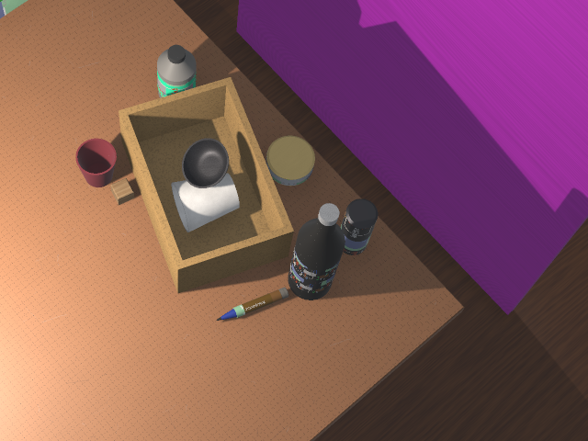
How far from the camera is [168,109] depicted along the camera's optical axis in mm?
2129

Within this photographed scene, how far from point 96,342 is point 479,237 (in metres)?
1.04

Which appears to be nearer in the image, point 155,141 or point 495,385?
point 155,141

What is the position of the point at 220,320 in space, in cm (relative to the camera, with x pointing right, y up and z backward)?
(-12.4, -16.7, -208.5)

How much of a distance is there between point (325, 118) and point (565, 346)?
789 mm

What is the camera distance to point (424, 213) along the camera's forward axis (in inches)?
115.66

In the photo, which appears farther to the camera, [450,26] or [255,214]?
[450,26]

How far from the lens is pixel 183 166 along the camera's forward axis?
2094mm

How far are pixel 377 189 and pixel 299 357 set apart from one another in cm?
100.0

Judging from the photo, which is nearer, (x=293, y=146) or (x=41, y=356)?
(x=41, y=356)

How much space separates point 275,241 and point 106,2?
0.60 m

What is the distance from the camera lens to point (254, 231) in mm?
2156

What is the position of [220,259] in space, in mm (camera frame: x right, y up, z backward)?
(-120, -63, -2027)

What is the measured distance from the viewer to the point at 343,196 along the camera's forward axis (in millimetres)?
2198

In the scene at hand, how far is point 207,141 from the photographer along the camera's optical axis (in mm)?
2094

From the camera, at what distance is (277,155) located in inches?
85.76

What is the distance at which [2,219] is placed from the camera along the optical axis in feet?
6.99

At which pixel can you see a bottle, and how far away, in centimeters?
[317,254], 193.7 centimeters

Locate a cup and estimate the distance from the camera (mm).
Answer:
(204,202), 2083 mm
